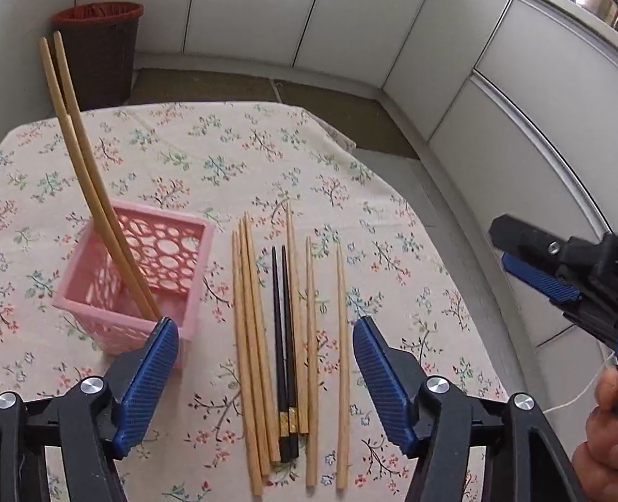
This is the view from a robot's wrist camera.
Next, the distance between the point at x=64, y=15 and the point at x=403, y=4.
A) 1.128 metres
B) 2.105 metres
A) 1.128 metres
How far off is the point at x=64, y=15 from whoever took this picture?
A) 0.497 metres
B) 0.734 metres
A) 0.497 metres
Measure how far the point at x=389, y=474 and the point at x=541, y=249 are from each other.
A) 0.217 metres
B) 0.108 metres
A) 0.217 metres
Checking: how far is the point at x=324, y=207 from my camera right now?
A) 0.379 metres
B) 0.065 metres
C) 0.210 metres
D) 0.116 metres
A) 0.379 metres
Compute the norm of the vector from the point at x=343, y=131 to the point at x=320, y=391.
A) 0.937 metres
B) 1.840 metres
A) 0.937 metres
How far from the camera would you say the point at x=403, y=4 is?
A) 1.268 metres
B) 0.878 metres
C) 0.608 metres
B) 0.878 metres
